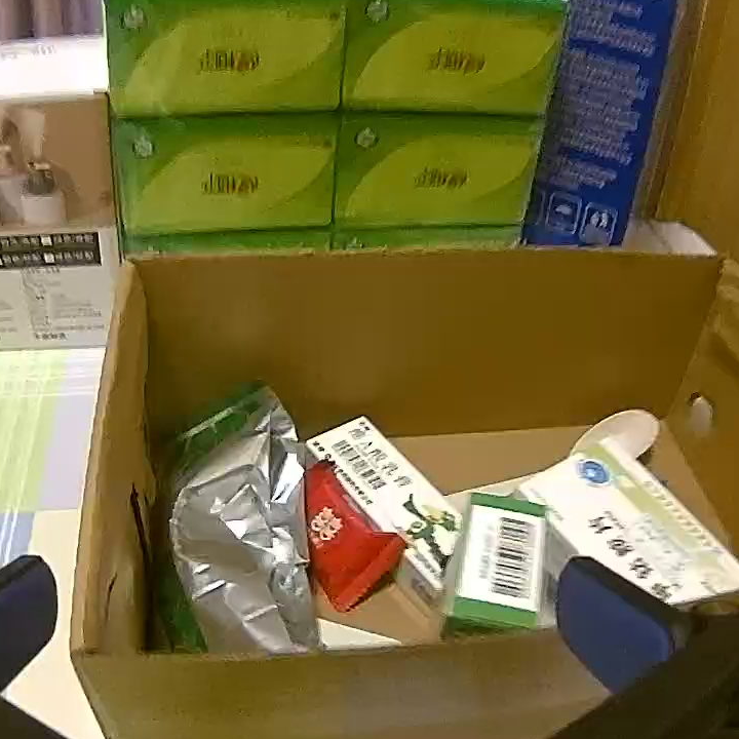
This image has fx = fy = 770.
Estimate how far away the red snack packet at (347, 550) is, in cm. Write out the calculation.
Real size ≈ 5.3 cm
Edges: (304, 506), (378, 582)
Apparent size = √((378 - 304)² + (582 - 506)²) = 106 px
Distance = focal length · real size / apparent size = 770 · 5.3 / 106 = 38.5 cm
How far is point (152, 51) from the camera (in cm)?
39.1
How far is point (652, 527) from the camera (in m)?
0.332
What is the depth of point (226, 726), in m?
0.230
